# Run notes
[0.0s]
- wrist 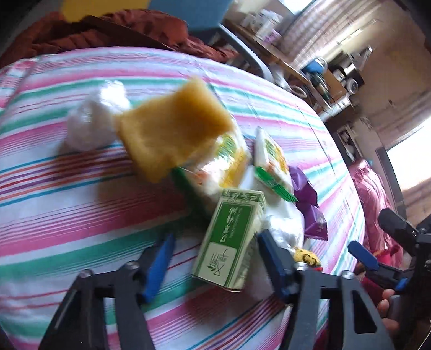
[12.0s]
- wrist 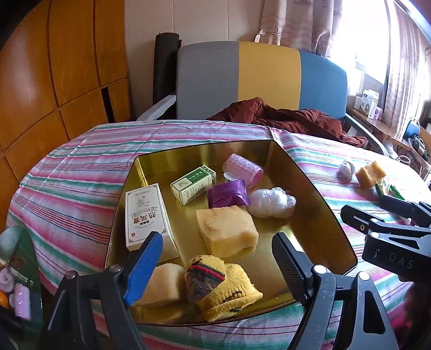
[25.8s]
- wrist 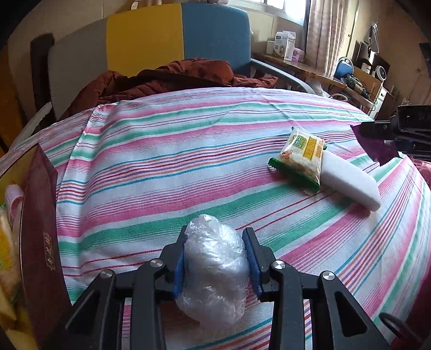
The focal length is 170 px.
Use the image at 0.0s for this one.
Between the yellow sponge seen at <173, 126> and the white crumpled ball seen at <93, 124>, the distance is 7 centimetres.
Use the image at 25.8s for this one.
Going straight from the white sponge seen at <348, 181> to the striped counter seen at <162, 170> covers 20 centimetres.
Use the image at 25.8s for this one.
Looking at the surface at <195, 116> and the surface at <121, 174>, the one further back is the surface at <195, 116>.
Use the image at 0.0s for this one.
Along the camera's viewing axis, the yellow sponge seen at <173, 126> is 11 centimetres out.
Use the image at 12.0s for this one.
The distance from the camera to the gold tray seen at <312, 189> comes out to 22 centimetres.
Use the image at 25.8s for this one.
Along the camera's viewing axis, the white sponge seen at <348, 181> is 15 centimetres out.
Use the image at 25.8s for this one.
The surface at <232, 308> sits 7 centimetres from the camera.
